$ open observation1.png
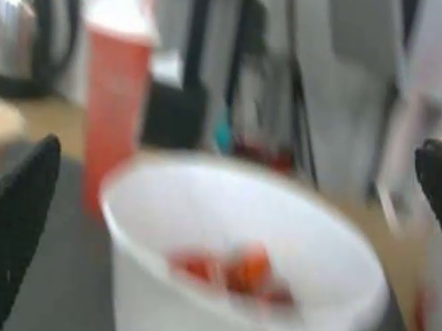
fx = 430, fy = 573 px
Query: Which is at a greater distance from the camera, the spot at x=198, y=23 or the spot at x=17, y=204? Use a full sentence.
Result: Ranking the spot at x=198, y=23 and the spot at x=17, y=204 by depth, the farther comes out as the spot at x=198, y=23.
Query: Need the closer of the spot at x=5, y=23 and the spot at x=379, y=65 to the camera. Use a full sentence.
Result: When the spot at x=5, y=23 and the spot at x=379, y=65 are compared by distance to the camera, the closer is the spot at x=5, y=23.
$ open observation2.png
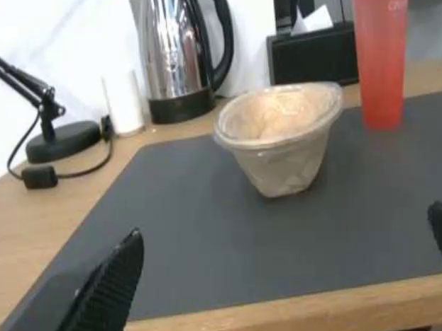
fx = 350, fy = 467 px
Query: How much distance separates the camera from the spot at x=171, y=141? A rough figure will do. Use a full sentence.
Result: The spot at x=171, y=141 appears at a camera distance of 653 mm.
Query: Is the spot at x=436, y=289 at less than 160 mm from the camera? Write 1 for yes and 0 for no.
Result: 0
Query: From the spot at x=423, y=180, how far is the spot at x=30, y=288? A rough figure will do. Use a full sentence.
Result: The actual distance between the spot at x=423, y=180 and the spot at x=30, y=288 is close to 398 mm.
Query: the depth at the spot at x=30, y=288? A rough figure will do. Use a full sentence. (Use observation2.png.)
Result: The photo places the spot at x=30, y=288 at a depth of 345 mm.
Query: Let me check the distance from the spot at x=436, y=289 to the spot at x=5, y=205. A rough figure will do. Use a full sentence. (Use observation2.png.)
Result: distance from the spot at x=436, y=289 to the spot at x=5, y=205 is roughly 574 mm
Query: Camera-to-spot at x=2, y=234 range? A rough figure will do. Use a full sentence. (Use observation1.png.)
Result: The distance from the camera to the spot at x=2, y=234 is 88 mm.
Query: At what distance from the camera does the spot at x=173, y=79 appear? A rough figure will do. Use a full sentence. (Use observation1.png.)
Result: From where the picture was taken, the spot at x=173, y=79 is about 823 mm away.
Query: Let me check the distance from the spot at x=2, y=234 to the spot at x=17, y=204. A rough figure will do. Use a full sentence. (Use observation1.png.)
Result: The distance from the spot at x=2, y=234 to the spot at x=17, y=204 is 8 mm.
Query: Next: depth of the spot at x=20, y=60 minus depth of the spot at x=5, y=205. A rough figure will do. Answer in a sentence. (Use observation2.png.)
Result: The distance from the camera to the spot at x=20, y=60 minus the distance to the spot at x=5, y=205 comes out to 390 mm.
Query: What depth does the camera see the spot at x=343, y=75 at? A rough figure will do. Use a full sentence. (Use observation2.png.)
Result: The spot at x=343, y=75 has a depth from the camera of 751 mm.
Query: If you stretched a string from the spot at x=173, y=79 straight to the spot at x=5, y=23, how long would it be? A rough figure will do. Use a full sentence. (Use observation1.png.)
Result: The real-world distance between the spot at x=173, y=79 and the spot at x=5, y=23 is approximately 326 mm.
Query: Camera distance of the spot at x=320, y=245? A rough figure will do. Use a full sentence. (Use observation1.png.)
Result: The z-distance from the camera to the spot at x=320, y=245 is 434 mm.
